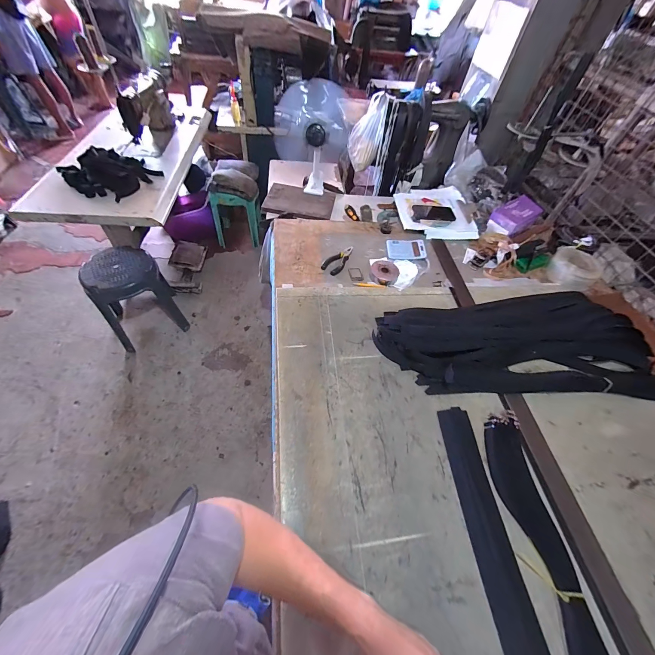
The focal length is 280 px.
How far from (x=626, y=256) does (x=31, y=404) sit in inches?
106.06

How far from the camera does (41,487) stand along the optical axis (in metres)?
1.210

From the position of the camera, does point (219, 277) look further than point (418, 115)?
Yes

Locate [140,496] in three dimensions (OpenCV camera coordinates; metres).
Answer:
(-0.793, 0.716, 1.207)

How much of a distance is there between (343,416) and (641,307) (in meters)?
1.276

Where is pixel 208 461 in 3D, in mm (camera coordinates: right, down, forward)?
(-551, 621, 1320)

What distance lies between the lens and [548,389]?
0.755m

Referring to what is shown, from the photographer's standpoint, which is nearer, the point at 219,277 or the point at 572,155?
the point at 572,155

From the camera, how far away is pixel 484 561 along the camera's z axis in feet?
1.734

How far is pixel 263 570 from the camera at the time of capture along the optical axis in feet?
1.148

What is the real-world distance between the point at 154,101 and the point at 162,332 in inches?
47.66

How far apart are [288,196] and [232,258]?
3.120 ft

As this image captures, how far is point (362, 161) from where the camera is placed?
50.05 inches

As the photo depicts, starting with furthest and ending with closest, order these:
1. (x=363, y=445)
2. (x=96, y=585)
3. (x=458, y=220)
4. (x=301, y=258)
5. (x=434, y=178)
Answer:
(x=434, y=178) > (x=458, y=220) > (x=301, y=258) > (x=363, y=445) > (x=96, y=585)

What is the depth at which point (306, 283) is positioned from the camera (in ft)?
3.014

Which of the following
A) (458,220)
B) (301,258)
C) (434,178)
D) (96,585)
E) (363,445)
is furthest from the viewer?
(434,178)

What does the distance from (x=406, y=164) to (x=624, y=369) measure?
112.1 centimetres

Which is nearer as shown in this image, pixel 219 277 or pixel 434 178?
pixel 434 178

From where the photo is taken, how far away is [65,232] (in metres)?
2.084

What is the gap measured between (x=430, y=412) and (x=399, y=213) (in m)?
0.799

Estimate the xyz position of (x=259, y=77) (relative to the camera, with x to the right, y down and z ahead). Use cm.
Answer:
(-39.7, -146.7, 166.9)

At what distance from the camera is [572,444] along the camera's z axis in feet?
2.229

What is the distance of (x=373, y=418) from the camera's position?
662 mm
